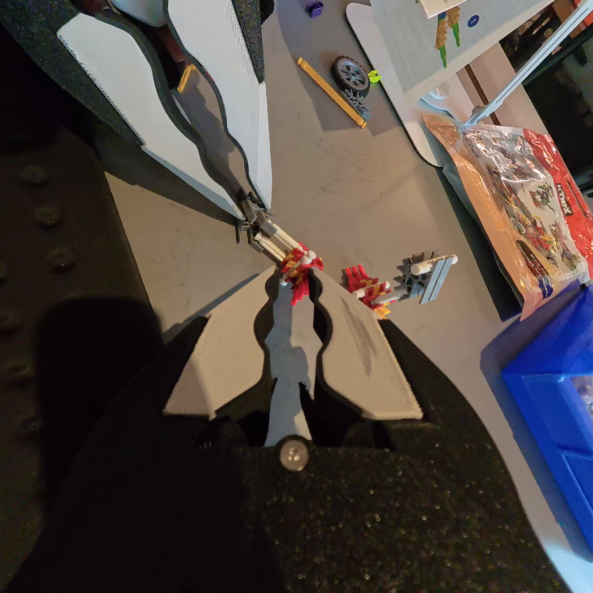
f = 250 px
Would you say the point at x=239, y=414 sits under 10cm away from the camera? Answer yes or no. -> yes
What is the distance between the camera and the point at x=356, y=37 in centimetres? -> That's 29.0cm.
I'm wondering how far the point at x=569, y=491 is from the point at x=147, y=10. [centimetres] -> Around 42.9cm.
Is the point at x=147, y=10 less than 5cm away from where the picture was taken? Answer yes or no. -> no
